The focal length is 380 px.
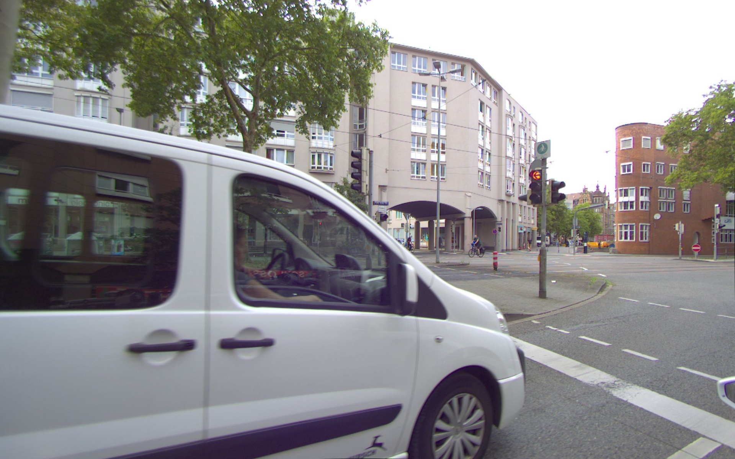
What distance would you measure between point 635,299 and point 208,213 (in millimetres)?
9999

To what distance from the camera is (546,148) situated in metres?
9.20

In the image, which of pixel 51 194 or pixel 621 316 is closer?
pixel 51 194

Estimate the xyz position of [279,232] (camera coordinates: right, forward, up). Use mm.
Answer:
(-804, 3327, -3)

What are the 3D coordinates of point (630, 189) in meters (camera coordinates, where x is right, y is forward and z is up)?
(36.35, 52.60, 5.72)

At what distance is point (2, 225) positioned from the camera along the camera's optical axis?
1390 mm

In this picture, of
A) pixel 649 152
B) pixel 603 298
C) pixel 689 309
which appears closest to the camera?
pixel 689 309

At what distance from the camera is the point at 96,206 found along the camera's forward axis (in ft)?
5.01

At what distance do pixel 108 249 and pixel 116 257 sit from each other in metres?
0.04

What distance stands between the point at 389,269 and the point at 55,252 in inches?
53.6

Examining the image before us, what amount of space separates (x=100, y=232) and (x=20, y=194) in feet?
0.98

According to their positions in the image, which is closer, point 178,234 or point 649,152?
point 178,234

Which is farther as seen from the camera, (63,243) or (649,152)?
(649,152)

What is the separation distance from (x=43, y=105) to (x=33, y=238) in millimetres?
483

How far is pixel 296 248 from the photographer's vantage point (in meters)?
3.46

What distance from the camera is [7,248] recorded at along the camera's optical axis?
48.2 inches

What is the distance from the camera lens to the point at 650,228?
2087 inches

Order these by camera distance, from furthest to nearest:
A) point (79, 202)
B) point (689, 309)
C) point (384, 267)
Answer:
point (689, 309) > point (384, 267) > point (79, 202)

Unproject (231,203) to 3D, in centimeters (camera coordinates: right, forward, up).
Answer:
(-60, 162, 12)

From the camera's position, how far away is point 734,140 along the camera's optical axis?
34242 mm

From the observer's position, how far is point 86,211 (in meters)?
1.38

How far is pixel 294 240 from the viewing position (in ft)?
11.3

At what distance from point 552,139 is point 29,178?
32.3ft
